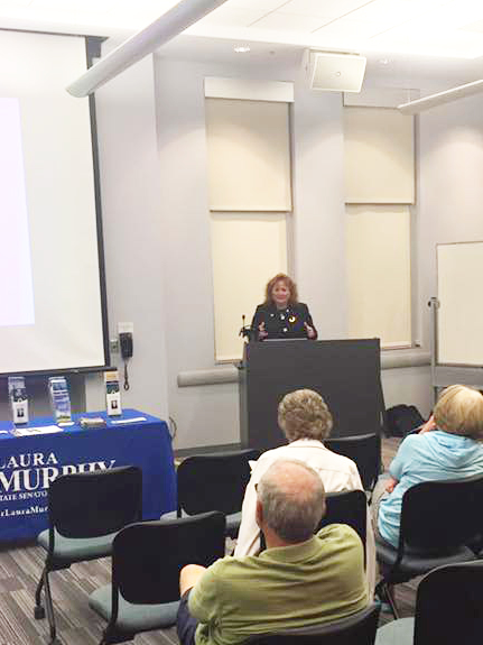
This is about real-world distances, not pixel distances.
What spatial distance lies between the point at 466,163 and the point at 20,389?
568cm

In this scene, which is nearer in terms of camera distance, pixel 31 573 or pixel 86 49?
pixel 31 573

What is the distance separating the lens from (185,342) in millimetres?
7702

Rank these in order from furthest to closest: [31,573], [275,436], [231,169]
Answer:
[231,169] → [275,436] → [31,573]

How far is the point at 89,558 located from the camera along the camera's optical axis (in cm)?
364

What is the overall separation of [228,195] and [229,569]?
20.0 feet

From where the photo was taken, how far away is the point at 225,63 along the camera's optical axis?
781 cm

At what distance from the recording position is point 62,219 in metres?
6.69

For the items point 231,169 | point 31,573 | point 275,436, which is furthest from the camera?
point 231,169

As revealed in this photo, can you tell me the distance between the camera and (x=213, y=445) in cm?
780

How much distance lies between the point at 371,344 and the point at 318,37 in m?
2.69

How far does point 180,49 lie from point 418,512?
201 inches

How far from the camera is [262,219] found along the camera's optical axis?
8.17 meters

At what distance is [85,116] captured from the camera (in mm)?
6790

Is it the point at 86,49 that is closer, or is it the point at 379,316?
the point at 86,49

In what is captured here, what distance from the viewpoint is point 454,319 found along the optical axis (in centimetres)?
846

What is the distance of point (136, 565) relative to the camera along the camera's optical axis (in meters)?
2.80

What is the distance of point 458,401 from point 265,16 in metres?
4.28

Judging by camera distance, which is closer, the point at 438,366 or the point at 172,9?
the point at 172,9

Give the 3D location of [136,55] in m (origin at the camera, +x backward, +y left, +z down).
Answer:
(-5.51, 0.67, -1.69)

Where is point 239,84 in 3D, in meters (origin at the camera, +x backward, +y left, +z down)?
(-7.84, 0.02, -2.15)

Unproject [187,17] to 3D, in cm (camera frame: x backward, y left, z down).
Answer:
(-483, 30, -169)

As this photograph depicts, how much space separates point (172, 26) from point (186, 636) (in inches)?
144
